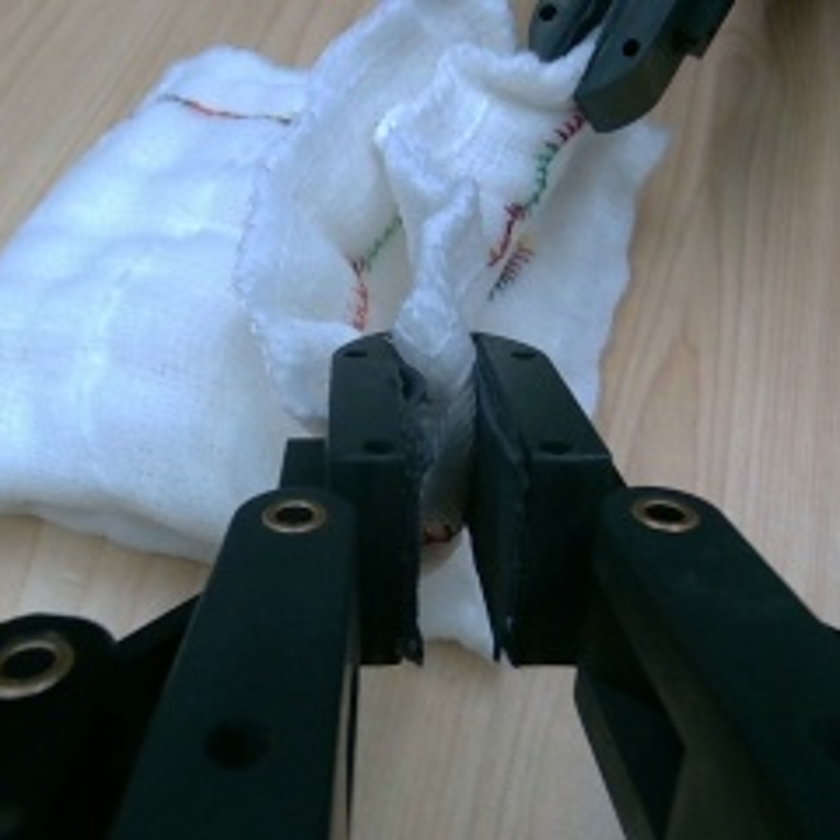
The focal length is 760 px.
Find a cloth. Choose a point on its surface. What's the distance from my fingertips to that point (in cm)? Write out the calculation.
Where the fingertips would meet: at (415, 387), depth: about 10.8 cm
Cloth: at (390, 190), depth: about 12.3 cm
Ahead = object depth - fingertip depth = 12.3 - 10.8 = 1.5 cm
Right of the fingertips: about -0.3 cm
Down from the fingertips: about -3.3 cm
Total distance = sqrt(ahead^2 + right^2 + down^2) = sqrt(1.5^2 + (-0.3)^2 + (-3.3)^2) = 3.6 cm
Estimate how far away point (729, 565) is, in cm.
6.6
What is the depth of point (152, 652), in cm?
6.9
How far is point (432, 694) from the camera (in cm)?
14.0
